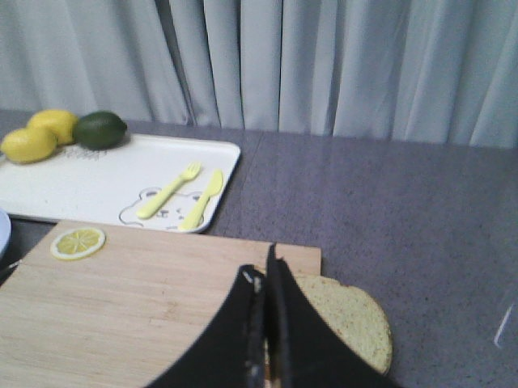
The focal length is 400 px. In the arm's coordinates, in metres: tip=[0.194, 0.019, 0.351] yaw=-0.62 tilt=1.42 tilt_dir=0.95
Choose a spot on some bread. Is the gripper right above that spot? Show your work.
Bread: pixel (348, 309)
Spot straight below the gripper: below the picture
Error right in the picture ≈ 0.079 m
Error up in the picture ≈ 0.185 m
Picture right, in the arm's axes = (cos(yaw), sin(yaw)) = (cos(-0.62), sin(-0.62)) = (0.814, -0.581)
Picture up, in the arm's axes = (-sin(yaw), cos(yaw)) = (0.581, 0.814)
Move = error right × picture right + error up × picture up = 0.079 × (0.814, -0.581) + 0.185 × (0.581, 0.814) = (0.172, 0.105) m
Goal = tip + move = (0.194, 0.019) + (0.172, 0.105) = (0.366, 0.124) m
Distance to move = √(0.172² + 0.105²) = 0.202 m
Lined up (within 0.02 m)? 0.202 ≥ 0.02, so no
